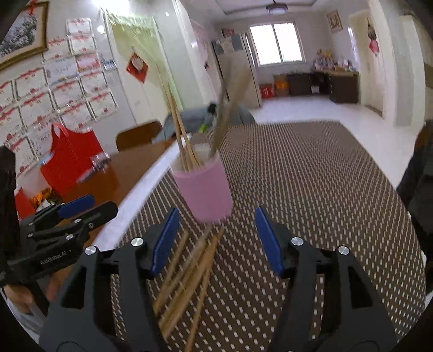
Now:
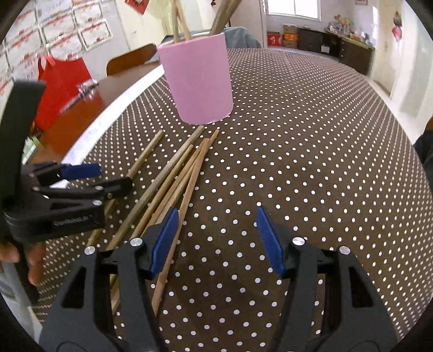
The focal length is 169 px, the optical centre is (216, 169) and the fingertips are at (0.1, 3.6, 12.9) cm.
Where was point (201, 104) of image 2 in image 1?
[208, 206]
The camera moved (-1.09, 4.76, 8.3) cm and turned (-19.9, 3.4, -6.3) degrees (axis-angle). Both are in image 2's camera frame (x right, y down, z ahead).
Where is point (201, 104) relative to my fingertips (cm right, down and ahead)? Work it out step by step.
Match in image 1: (208, 206)
Lens distortion: too large to triangulate
Estimated depth ≈ 18.2 cm
Right of the camera ≈ -1.8 cm
Down from the camera ≈ -7.4 cm
From the fingertips = (right, down, depth) - fingertips = (-1.8, -7.4, 18.2) - (0.1, 3.6, 12.9) = (-1.9, -11.0, 5.3) cm
Between the fingers? no
